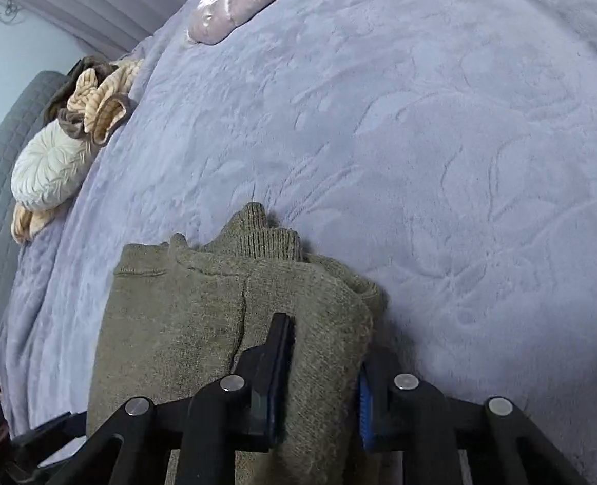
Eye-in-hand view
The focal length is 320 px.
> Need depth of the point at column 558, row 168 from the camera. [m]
I'd estimate 0.091 m.
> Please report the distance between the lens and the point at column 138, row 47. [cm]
Its depth is about 109.9 cm.
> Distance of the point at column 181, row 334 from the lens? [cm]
I'd estimate 15.4 cm.
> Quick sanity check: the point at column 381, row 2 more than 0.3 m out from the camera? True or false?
false
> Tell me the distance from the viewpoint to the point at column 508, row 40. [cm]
Around 11.7 cm.
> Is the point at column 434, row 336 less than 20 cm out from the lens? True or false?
true
